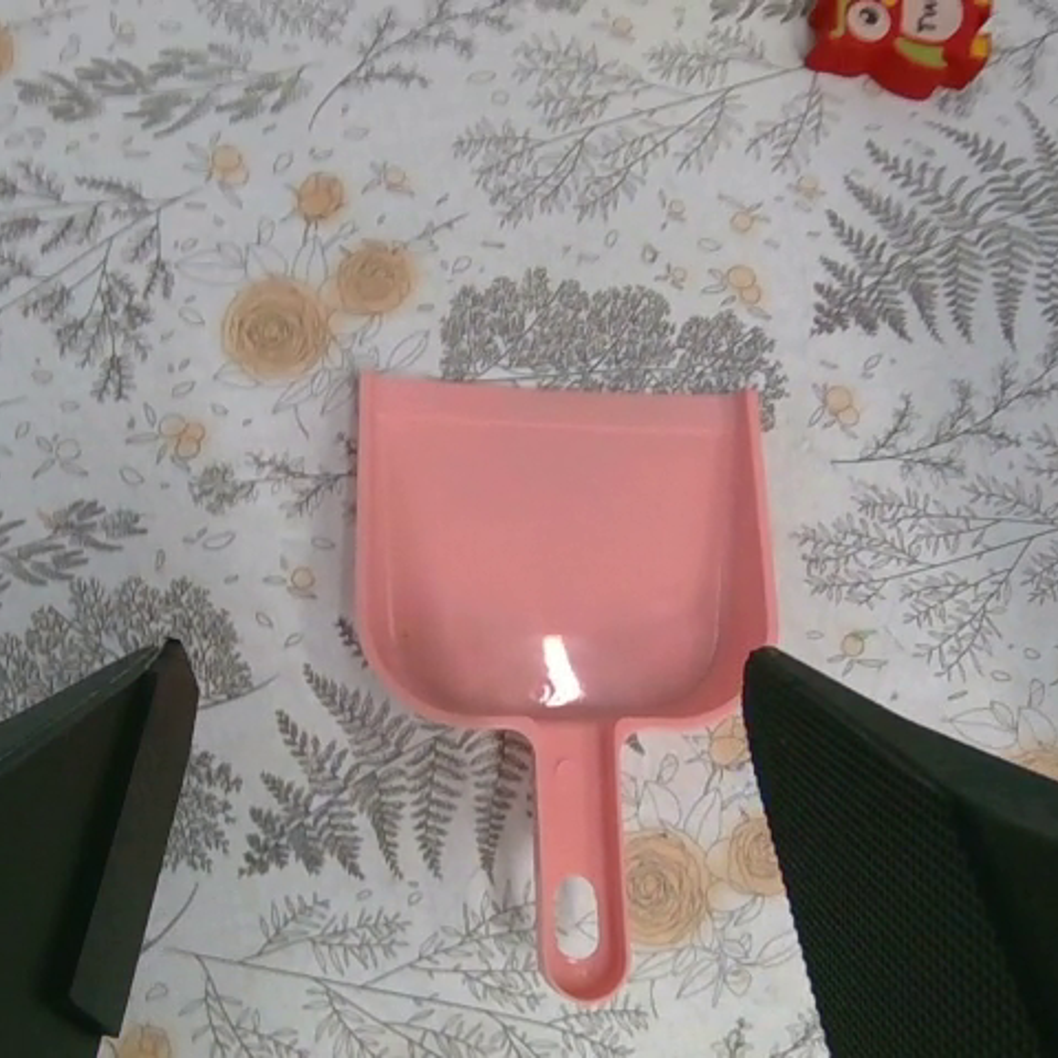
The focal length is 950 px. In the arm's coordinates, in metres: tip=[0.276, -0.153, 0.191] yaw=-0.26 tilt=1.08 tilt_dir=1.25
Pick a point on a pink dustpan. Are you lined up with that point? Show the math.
Pink dustpan: at (565, 594)
Where the gripper would land if it went straight down: (420, 697)
Error right in the image ≈ 0.052 m
Error up in the image ≈ 0.038 m
Image right, in the arm's axes = (cos(yaw), sin(yaw)) = (cos(-0.26), sin(-0.26)) = (0.966, -0.257)
Image up, in the arm's axes = (-sin(yaw), cos(yaw)) = (0.257, 0.966)
Move = error right × image right + error up × image up = 0.052 × (0.966, -0.257) + 0.038 × (0.257, 0.966) = (0.060, 0.023) m
Goal = tip + move = (0.276, -0.153) + (0.060, 0.023) = (0.336, -0.130) m
Length of the move = √(0.060² + 0.023²) = 0.064 m
Lined up (within 0.02 m)? 0.064 ≥ 0.02, so no
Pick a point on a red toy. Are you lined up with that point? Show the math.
Red toy: at (909, 42)
Where the gripper would land if it went straight down: (420, 697)
Error right in the image ≈ 0.192 m
Error up in the image ≈ 0.258 m
Image right, in the arm's axes = (cos(yaw), sin(yaw)) = (cos(-0.26), sin(-0.26)) = (0.966, -0.257)
Image up, in the arm's axes = (-sin(yaw), cos(yaw)) = (0.257, 0.966)
Move = error right × image right + error up × image up = 0.192 × (0.966, -0.257) + 0.258 × (0.257, 0.966) = (0.252, 0.200) m
Goal = tip + move = (0.276, -0.153) + (0.252, 0.200) = (0.528, 0.047) m
Length of the move = √(0.252² + 0.200²) = 0.322 m
Lined up (within 0.02 m)? 0.322 ≥ 0.02, so no
